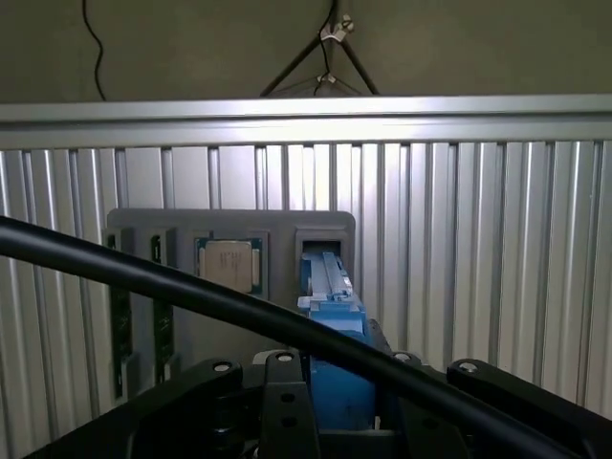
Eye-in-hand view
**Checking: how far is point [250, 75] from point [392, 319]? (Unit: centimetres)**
100.6 centimeters

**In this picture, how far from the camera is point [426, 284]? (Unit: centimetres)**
32.2 centimeters

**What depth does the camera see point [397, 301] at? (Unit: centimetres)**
32.4 centimeters

